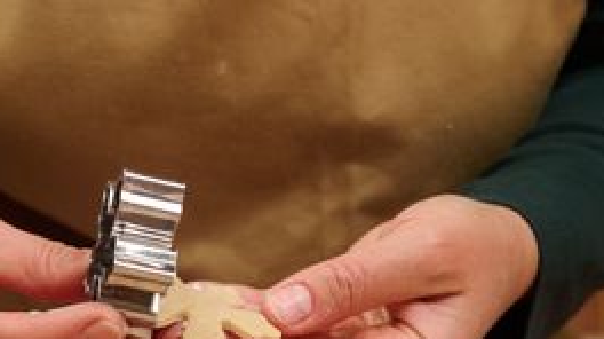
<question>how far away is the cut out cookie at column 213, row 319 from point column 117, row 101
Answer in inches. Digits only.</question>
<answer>6.5</answer>
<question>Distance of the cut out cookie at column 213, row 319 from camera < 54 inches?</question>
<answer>Yes.</answer>
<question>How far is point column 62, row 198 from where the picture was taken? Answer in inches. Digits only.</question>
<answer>43.4</answer>
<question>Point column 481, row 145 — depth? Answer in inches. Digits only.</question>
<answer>44.9</answer>
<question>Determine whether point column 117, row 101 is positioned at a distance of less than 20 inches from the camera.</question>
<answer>No.</answer>
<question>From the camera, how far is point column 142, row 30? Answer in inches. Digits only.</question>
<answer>42.6</answer>
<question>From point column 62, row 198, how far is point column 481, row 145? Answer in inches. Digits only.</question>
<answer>7.4</answer>
